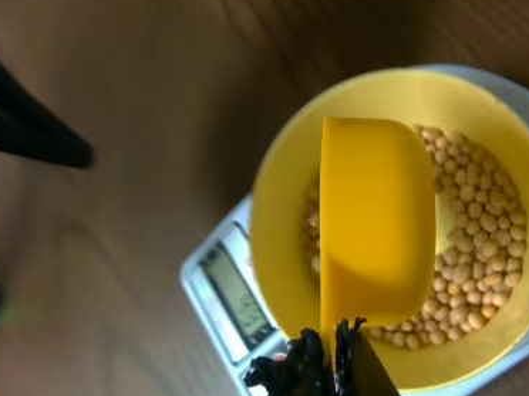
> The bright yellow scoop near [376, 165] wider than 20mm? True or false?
true
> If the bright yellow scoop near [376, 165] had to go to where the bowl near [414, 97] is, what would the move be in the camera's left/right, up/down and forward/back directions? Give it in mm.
right: 22mm, up: 32mm, forward: 56mm
